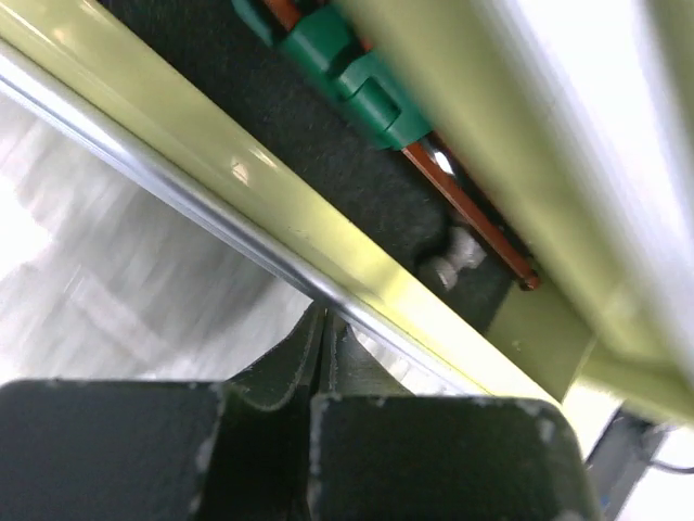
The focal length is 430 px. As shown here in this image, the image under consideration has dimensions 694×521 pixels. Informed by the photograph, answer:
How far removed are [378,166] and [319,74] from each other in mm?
51

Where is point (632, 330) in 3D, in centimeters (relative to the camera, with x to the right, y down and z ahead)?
(10.8, 2.5, 15.7)

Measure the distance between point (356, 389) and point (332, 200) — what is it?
0.110 metres

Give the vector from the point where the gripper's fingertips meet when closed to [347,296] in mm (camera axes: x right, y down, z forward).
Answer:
(7, -8, -21)

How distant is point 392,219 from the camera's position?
190 mm

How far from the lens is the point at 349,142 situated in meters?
0.173

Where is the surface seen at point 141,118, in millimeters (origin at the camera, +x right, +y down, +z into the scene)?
(-45, -32, 93)

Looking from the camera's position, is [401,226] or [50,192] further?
[401,226]

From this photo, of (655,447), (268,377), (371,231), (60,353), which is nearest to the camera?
(268,377)

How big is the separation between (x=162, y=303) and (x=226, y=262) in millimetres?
27

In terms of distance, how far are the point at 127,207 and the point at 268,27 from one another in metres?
0.076

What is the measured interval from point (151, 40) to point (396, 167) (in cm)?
10.3

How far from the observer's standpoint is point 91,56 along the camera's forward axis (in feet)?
0.282

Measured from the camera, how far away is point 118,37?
87 millimetres

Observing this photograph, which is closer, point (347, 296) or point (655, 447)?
point (347, 296)

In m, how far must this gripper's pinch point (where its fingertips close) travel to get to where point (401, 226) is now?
0.064

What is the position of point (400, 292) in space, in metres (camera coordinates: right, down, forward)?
(0.017, 0.009, 0.131)

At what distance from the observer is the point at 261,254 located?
116 millimetres

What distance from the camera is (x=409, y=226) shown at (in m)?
0.195

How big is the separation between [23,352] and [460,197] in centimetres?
17.3

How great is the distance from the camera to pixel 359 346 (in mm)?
103

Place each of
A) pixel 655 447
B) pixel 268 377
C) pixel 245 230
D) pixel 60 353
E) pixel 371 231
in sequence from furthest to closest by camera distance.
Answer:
pixel 655 447 > pixel 371 231 > pixel 60 353 > pixel 245 230 > pixel 268 377

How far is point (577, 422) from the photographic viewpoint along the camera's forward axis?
1.182ft

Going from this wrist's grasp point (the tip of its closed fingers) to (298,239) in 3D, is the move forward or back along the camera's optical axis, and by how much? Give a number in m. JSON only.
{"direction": "back", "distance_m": 0.035}

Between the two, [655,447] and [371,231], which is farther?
[655,447]

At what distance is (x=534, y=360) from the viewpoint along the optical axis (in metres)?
0.203

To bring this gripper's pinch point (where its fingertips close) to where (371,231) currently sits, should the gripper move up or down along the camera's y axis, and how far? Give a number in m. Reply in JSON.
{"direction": "up", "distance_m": 0.031}
